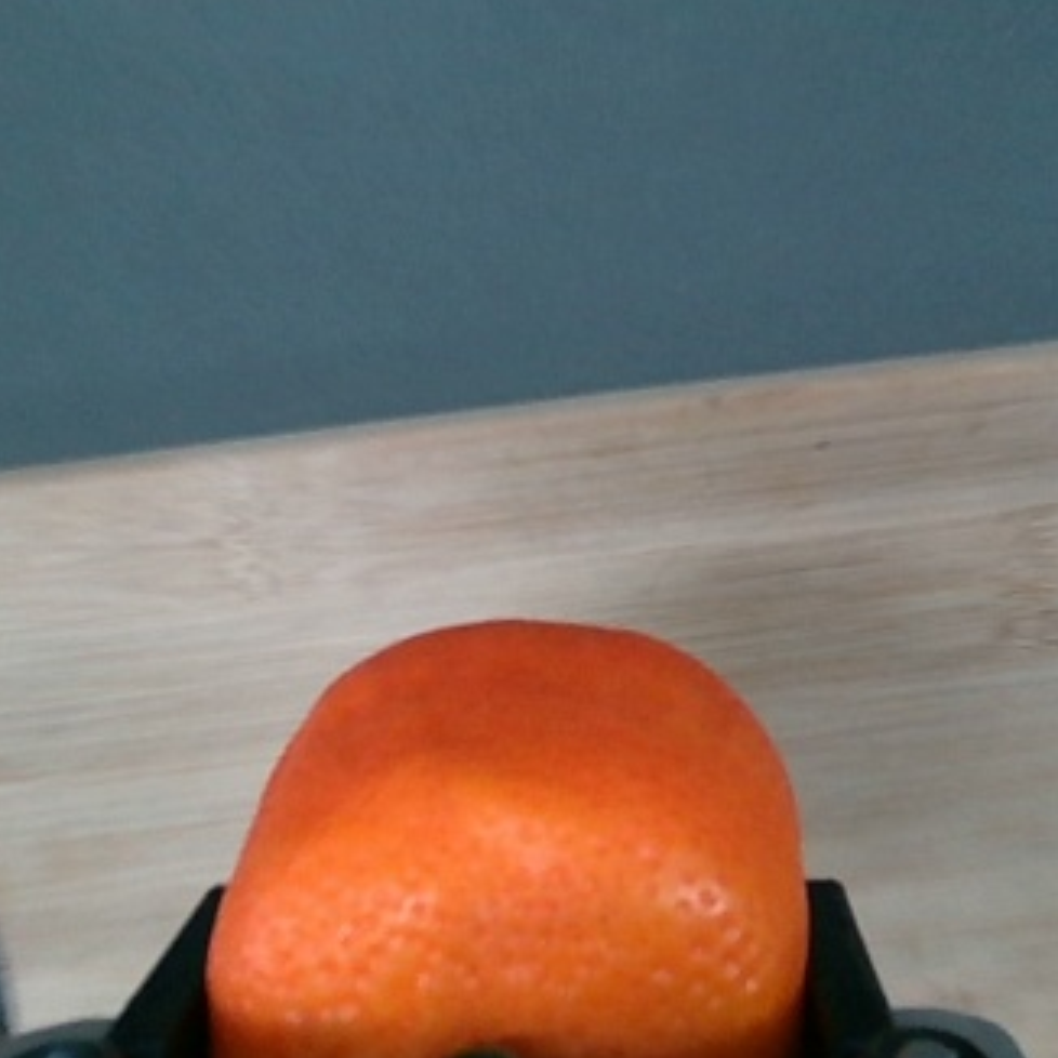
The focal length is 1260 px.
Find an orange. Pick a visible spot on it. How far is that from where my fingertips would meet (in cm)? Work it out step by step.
Where the fingertips would meet: at (527, 992), depth ≈ 16.4 cm
Orange: at (504, 942), depth ≈ 11.7 cm
Ahead = object depth - fingertip depth = 11.7 - 16.4 = -4.7 cm
Right of the fingertips ≈ 0.1 cm
Down from the fingertips ≈ -2.3 cm
Straight-line distance = √(ahead² + right² + down²) = √((-4.7)² + 0.1² + (-2.3)²) = 5.2 cm
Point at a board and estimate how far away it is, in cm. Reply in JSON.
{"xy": [861, 602], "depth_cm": 29.7}
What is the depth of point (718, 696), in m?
0.148
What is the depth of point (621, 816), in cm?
12.3
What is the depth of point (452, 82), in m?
0.275
